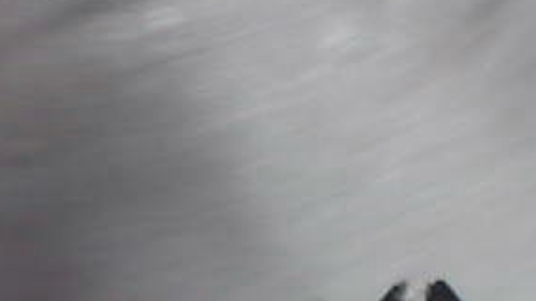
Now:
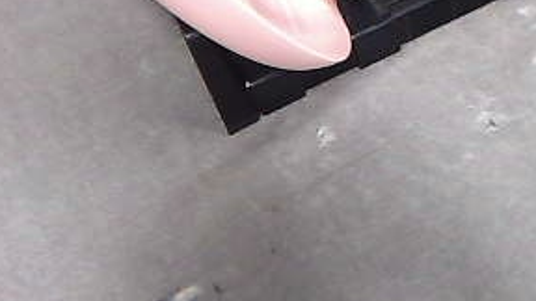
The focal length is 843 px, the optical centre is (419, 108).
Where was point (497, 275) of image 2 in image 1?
[322, 198]
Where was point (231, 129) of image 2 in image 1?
out of view
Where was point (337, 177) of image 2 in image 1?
[168, 65]
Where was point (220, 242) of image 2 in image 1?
[19, 109]
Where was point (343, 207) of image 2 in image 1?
[169, 98]
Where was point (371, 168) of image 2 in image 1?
[207, 63]
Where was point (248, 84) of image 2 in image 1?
out of view
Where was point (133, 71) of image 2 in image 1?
out of view
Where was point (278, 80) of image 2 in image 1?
out of view
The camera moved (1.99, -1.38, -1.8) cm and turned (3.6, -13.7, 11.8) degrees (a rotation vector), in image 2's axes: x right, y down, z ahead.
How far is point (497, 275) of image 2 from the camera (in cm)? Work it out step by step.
Match in image 1: (322, 198)
Lens distortion: small
Without the rotation = (322, 198) rotated by (-3.6, 13.7, -11.8) degrees = (550, 250)
Disparity in x = 550 − 497 = 53 px
Pixels from centre = 550 − 419 = 131 px
Depth = (focal length × move right − pixels from centre × move ahead) / disparity = (843 × 1.99 − 131 × (-1.8)) / 53 = (1677.57 − (-235.8)) / 53 = 1913.37 / 53 = 36.1 cm
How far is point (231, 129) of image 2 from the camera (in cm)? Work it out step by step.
Match in image 1: out of view, so can't triangulate
Depth by eye ≈ 39.8 cm
